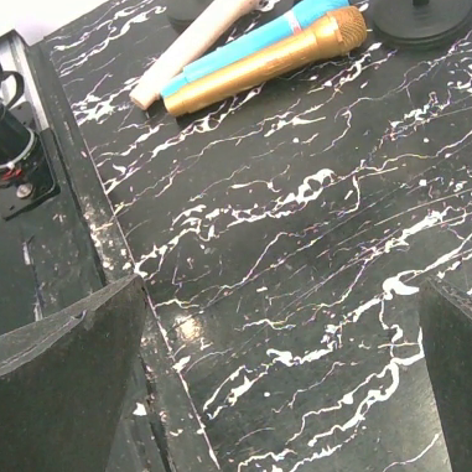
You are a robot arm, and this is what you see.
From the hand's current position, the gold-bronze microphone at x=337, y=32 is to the right.
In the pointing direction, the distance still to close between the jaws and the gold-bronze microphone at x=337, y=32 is 40 cm.
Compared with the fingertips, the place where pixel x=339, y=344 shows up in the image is lower.
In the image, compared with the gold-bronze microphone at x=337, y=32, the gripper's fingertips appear lower.
